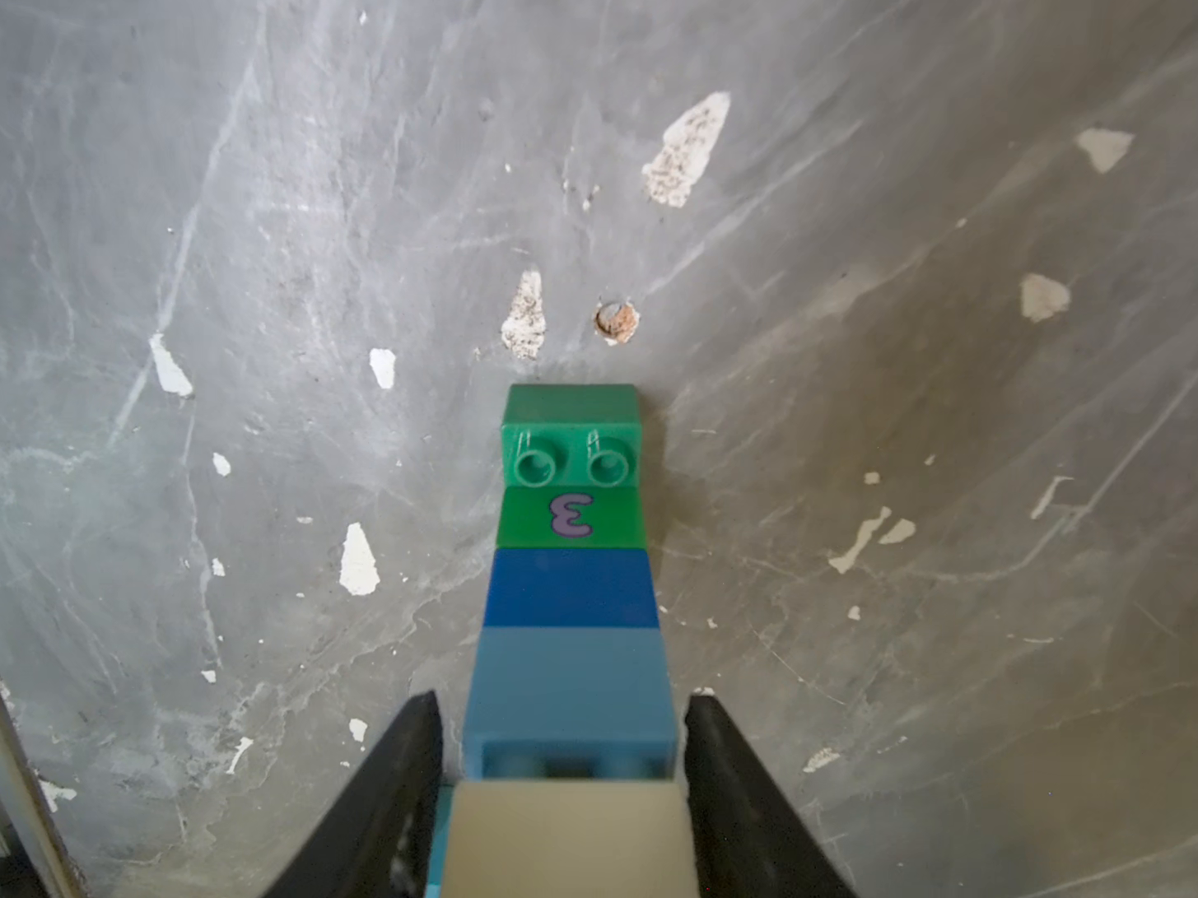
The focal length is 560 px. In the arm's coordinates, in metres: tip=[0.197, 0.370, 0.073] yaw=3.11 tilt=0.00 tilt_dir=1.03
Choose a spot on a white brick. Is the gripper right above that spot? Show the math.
White brick: pixel (565, 838)
Going straight down, the gripper lands at: (555, 490)
Offset right in the picture ≈ 0.001 m
Offset up in the picture ≈ 0.015 m (measured in the arm's xy plane; from this camera angle, the point appears below the landing spot)
Picture right, in the arm's axes = (cos(yaw), sin(yaw)) = (cos(3.11), sin(3.11)) = (-1.000, 0.032)
Picture up, in the arm's axes = (-sin(yaw), cos(yaw)) = (-0.032, -1.000)
Move = offset right · picture right + offset up · picture up = 0.001 · (-1.000, 0.032) + 0.015 · (-0.032, -1.000) = (-0.001, -0.015) m
New position = tip + move = (0.197, 0.370) + (-0.001, -0.015) = (0.196, 0.355) m
Length of the move = √((-0.001)² + (-0.015)²) = 0.015 m
Lined up (within 0.02 m)? 0.015 < 0.02, so yes
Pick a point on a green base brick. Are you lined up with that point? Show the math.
Green base brick: pixel (571, 435)
Going straight down, the gripper lands at: (555, 490)
Offset right in the picture ≈ 0.003 m
Offset up in the picture ≈ 0.029 m
Picture right, in the arm's axes = (cos(yaw), sin(yaw)) = (cos(3.11), sin(3.11)) = (-1.000, 0.032)
Picture up, in the arm's axes = (-sin(yaw), cos(yaw)) = (-0.032, -1.000)
Move = offset right · picture right + offset up · picture up = 0.003 · (-1.000, 0.032) + 0.029 · (-0.032, -1.000) = (-0.004, -0.029) m
New position = tip + move = (0.197, 0.370) + (-0.004, -0.029) = (0.193, 0.341) m
Length of the move = √((-0.004)² + (-0.029)²) = 0.029 m
Lined up (within 0.02 m)? 0.029 ≥ 0.02, so no
